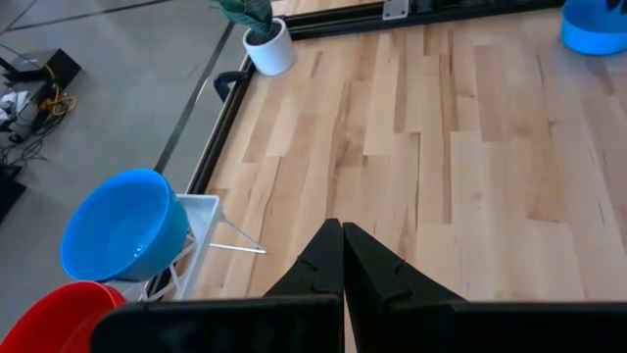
Query: please estimate depth for pixel [516, 296]
(in centimetres) Answer in a sentence.
Result: Its depth is about 35.3 cm.
Query: I'm wondering how far pixel [104, 239] is from pixel [516, 296]. (in centimetres) Tell me briefly.
Result: Roughly 45.6 cm.
Query: between pixel [248, 65] and pixel [104, 239] which is further from camera
Answer in a sentence.
Result: Pixel [248, 65] is further away.
Query: depth from camera for pixel [352, 243]
(in centimetres) Tell me briefly.
Result: Approximately 8.7 cm.
Query: Tell me the distance from the viewpoint to pixel [323, 199]. (in centimetres) Answer in a sentence.
Result: Pixel [323, 199] sits about 48.9 cm away.
Query: what depth is pixel [337, 176] at
(in centimetres) Tell me briefly.
Result: 50.4 cm from the camera.
Query: What is the depth value of pixel [363, 207] in centimetres? Answer in a sentence.
Result: It's roughly 46.3 cm from the lens.
Query: How much distance lies between pixel [337, 176] and pixel [323, 199], point to point in centimetres? Tell me briefly.
Result: Close to 4.4 cm.
